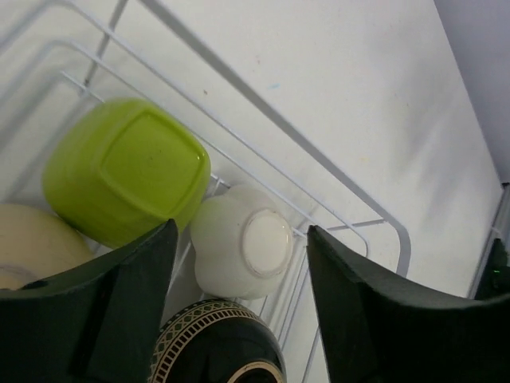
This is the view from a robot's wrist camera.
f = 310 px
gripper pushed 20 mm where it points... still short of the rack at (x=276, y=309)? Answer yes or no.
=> Yes.
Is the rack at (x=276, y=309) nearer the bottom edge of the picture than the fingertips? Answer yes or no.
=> Yes.
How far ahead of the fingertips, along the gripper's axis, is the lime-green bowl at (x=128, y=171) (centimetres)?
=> 4.5 cm.
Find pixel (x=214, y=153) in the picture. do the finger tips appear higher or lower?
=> Lower.
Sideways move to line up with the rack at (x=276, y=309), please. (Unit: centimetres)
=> 2.9 cm right.
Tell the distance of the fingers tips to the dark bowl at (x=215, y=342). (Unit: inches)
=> 3.8 in.
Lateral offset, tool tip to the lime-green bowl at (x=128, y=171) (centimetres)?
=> 6.9 cm left.
